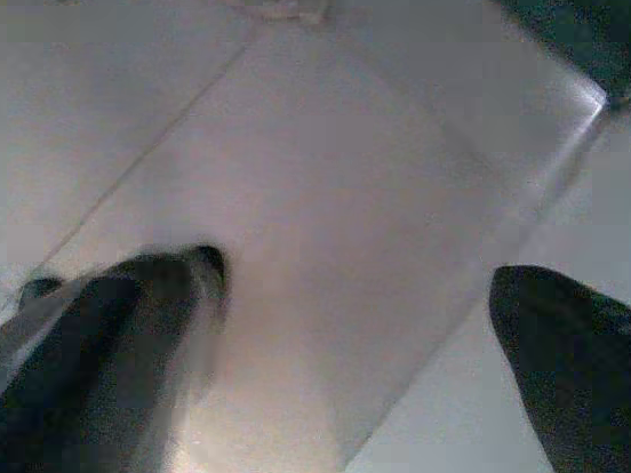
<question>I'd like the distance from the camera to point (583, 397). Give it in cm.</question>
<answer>7.2 centimeters</answer>
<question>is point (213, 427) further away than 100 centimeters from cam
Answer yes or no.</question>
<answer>no</answer>
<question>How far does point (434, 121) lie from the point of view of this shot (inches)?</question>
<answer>25.0 inches</answer>
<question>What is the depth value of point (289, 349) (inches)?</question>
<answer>24.1 inches</answer>
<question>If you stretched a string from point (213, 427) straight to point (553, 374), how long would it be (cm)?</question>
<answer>59.8 centimeters</answer>
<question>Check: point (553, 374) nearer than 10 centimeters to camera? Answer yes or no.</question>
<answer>yes</answer>
